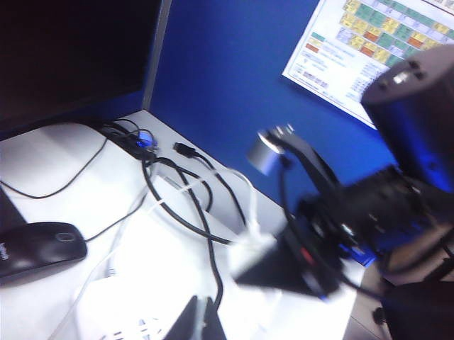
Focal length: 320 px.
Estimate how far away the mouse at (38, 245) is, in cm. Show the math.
Actual size ≈ 5.5 cm
Edge pixels: (32, 223), (45, 269)
Size in pixels = sqrt((45 - 32)^2 + (269 - 223)^2) = 48 px
Distance from the camera = focal length * actual size / size in pixels = 320 * 5.5 / 48 = 36.7 cm
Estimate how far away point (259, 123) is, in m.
0.60
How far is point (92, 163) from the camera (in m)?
0.51
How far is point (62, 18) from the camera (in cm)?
29.1
